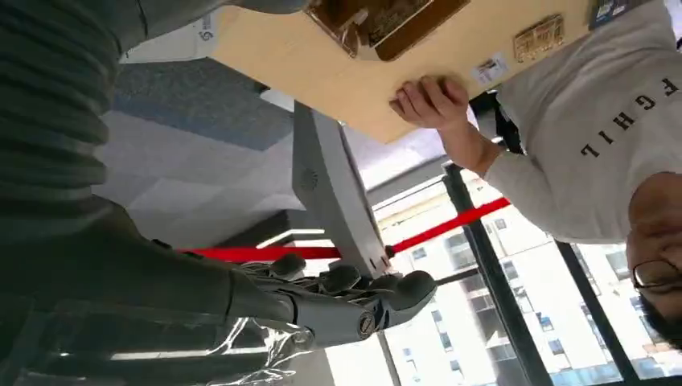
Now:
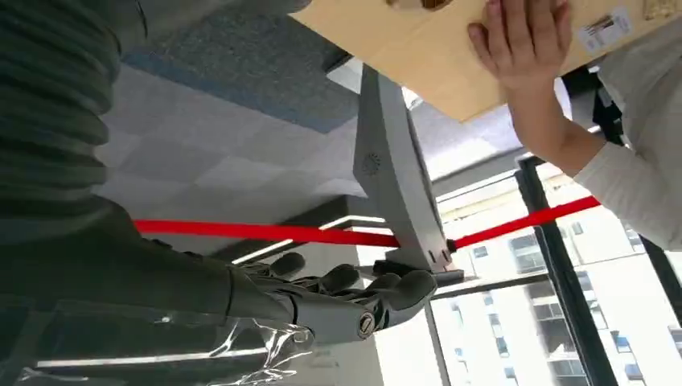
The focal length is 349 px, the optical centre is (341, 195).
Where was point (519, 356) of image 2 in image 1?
[462, 348]
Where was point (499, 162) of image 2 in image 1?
[427, 169]
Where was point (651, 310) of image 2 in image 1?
[563, 289]
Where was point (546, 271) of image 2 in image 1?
[476, 265]
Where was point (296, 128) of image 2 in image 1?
[232, 147]
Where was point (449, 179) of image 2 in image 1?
[382, 188]
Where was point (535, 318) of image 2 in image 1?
[472, 309]
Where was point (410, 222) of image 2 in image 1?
[349, 231]
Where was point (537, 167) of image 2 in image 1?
[461, 172]
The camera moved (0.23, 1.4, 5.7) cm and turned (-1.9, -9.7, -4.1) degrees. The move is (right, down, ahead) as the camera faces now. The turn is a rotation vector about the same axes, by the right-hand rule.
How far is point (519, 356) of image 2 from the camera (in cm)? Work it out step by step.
Match in image 1: (462, 348)
Lens distortion: small
Without the rotation = (462, 348) rotated by (1.9, 9.7, 4.1) degrees = (519, 356)
Parallax in x = 519 - 519 = 0 px, too small to triangulate
Estimated depth: about 335.2 cm
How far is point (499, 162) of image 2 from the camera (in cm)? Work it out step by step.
Match in image 1: (427, 169)
Lens distortion: small
Without the rotation = (427, 169) rotated by (1.9, 9.7, 4.1) degrees = (496, 164)
Parallax in x = 496 - 499 = -3 px, too small to triangulate
Estimated depth: about 337.4 cm
